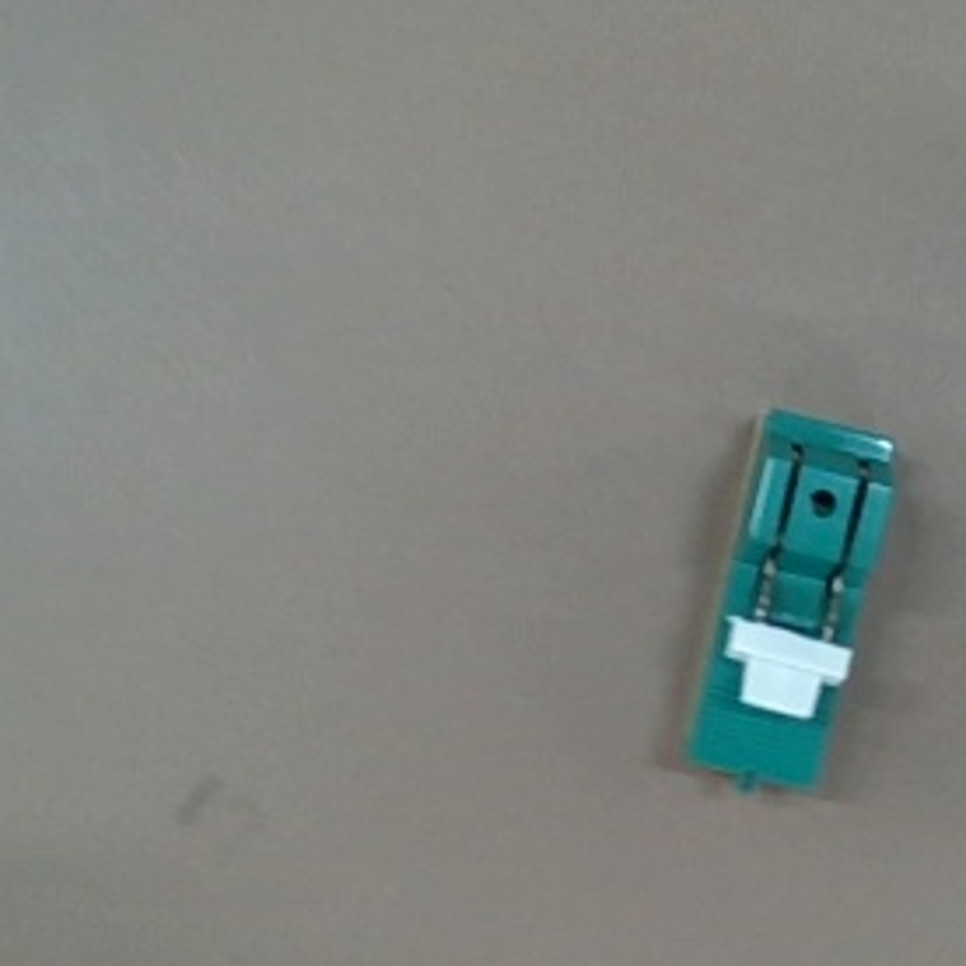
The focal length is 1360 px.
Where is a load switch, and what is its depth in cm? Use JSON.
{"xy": [792, 600], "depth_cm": 43.1}
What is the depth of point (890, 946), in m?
0.471
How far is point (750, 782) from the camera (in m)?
0.462
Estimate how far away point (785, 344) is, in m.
0.469
